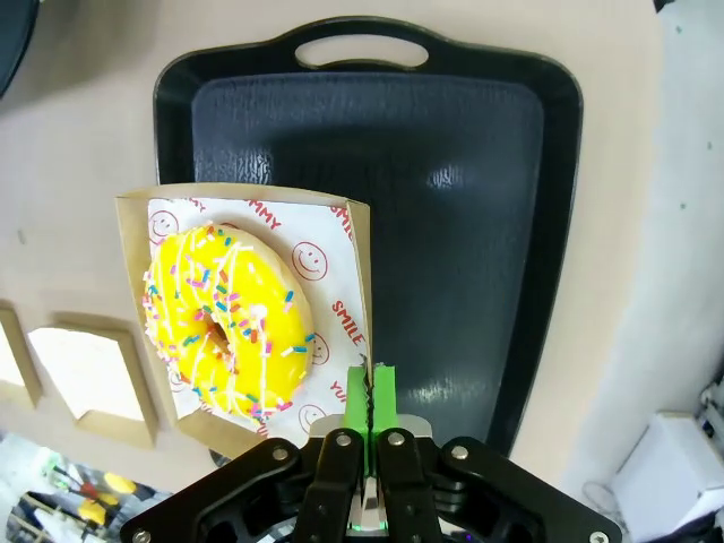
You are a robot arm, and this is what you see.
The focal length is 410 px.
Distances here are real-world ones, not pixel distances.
dist the spot at pixel (350,341) to the spot at pixel (126,82) ... 11 in.
the spot at pixel (315,460) depth (from camera) ... 4 in.
the spot at pixel (177,199) z-depth ... 6 in.
sensor-to-spot at pixel (318,370) distance ... 6 in.
the spot at pixel (350,341) depth ... 6 in.
far object the spot at pixel (593,422) vs the spot at pixel (508,179) ... The spot at pixel (593,422).
the spot at pixel (126,82) depth value ... 10 in.
